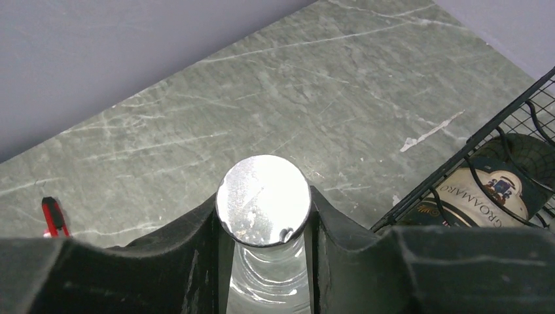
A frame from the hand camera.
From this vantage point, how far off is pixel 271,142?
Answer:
36.6 cm
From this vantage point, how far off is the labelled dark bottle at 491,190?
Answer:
24.6 cm
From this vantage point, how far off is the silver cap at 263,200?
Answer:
9.8 cm
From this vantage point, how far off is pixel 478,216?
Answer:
23.7 cm
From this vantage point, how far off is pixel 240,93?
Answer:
39.8 cm
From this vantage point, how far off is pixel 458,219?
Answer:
23.7 cm
